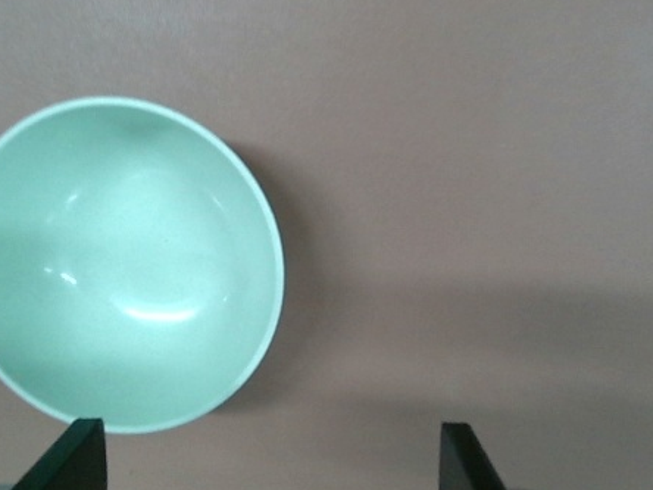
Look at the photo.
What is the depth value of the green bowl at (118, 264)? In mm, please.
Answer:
It's about 274 millimeters away.
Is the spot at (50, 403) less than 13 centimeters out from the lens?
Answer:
nope
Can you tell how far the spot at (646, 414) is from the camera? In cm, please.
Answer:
Roughly 27.5 centimeters.
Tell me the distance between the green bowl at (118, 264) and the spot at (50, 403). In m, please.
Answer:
approx 0.070 meters
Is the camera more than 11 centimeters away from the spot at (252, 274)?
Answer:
yep
